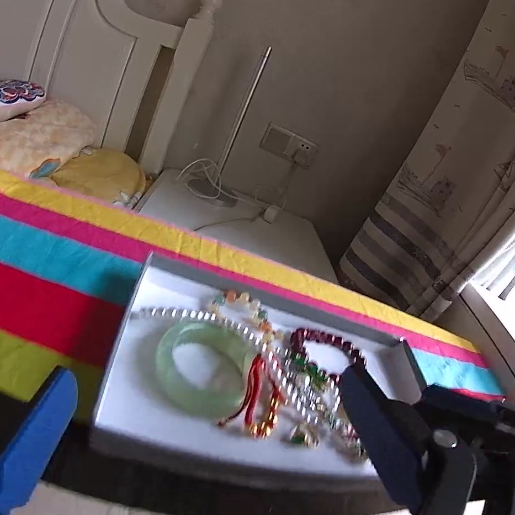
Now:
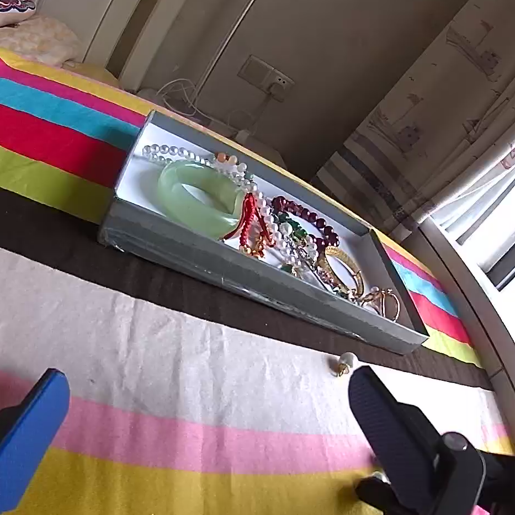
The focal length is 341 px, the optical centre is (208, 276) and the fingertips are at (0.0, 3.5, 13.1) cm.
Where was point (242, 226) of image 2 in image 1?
[248, 403]
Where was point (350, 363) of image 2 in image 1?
out of view
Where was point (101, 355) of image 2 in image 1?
out of view
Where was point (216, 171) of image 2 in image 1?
[221, 328]
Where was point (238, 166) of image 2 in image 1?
[251, 304]
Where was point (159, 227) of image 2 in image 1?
[151, 448]
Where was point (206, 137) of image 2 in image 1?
[212, 277]
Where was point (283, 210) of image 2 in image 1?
[303, 347]
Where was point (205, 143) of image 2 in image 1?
[212, 282]
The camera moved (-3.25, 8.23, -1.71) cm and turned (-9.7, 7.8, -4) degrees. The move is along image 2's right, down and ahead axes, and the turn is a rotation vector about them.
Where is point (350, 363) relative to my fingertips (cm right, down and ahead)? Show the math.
Match in image 1: out of view, so can't triangulate
Depth by eye ~ 21.3 cm
Right of the camera ~ 9.7 cm
Down from the camera ~ 5.9 cm
Offset = (right, down, depth) - fingertips = (9.7, 5.9, 21.3) - (0.0, 3.5, 13.1) = (9.7, 2.4, 8.2) cm
Between the fingers? no
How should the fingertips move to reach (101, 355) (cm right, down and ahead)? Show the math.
Match in image 1: out of view, so can't triangulate
Depth by eye ~ 14.2 cm
Right of the camera ~ -4.7 cm
Down from the camera ~ 3.4 cm
Offset = (right, down, depth) - fingertips = (-4.7, 3.4, 14.2) - (0.0, 3.5, 13.1) = (-4.7, -0.1, 1.1) cm
Between the fingers? maybe
